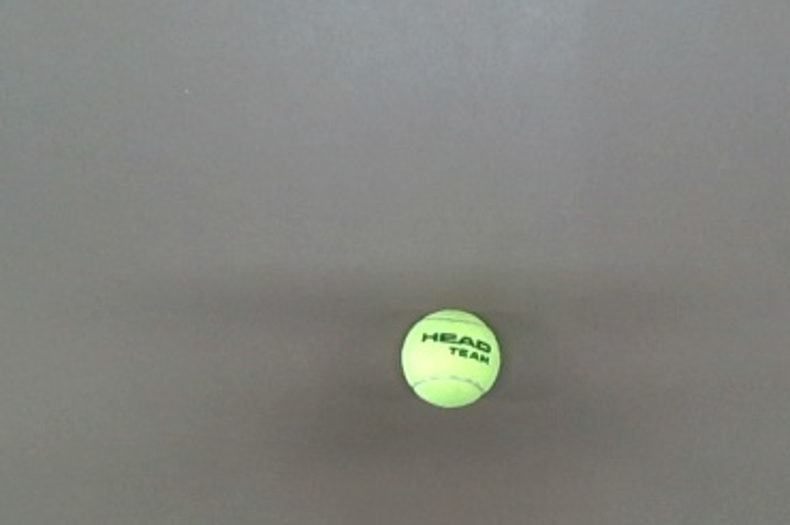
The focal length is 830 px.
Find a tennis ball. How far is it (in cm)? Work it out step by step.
Position in the image: (451, 351)
Edge pixels: (402, 358), (500, 358)
Apparent span = 500 - 402 = 98 px
Actual span ≈ 6.5 cm
Distance from the camera = focal length * actual span / apparent span = 830 * 6.5 / 98 = 55.1 cm
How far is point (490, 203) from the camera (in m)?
0.576
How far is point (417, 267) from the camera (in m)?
0.585
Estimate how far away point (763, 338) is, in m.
0.592
